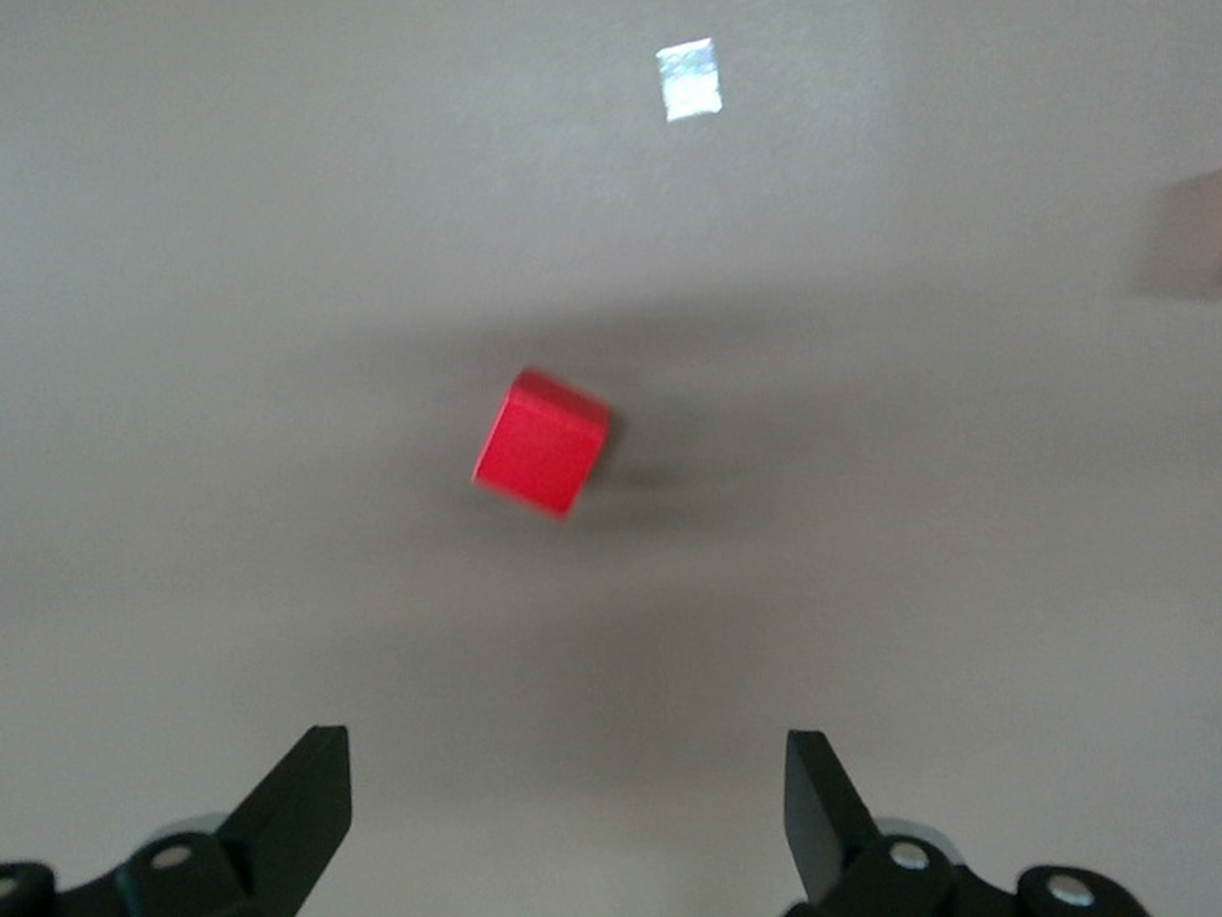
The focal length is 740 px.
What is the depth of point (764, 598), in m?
0.42
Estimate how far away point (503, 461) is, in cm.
34.0
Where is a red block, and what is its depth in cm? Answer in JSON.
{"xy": [548, 430], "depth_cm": 33.5}
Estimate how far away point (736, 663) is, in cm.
43.3
